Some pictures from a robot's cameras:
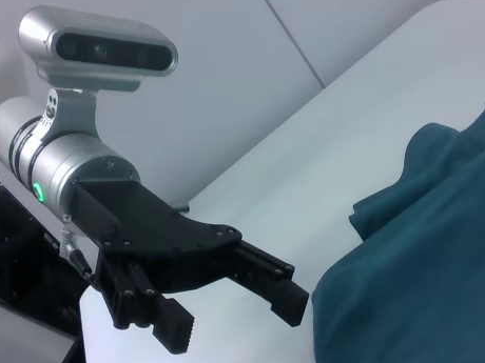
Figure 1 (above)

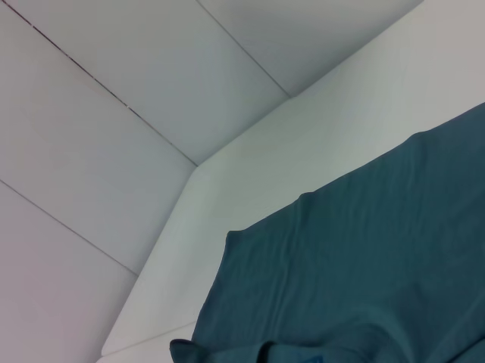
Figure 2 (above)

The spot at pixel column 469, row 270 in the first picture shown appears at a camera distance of 15.4 inches.
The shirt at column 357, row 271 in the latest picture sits 19.5 inches from the camera.
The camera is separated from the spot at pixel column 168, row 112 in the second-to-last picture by 32.8 inches.
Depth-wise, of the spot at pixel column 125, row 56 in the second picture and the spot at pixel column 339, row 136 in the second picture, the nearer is the spot at pixel column 339, row 136 in the second picture.
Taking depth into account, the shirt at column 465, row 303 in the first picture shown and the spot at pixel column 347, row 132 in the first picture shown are 13.0 inches apart.
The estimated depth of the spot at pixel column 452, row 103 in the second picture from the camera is 22.2 inches.
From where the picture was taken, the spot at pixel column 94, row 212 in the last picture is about 40.8 inches away.
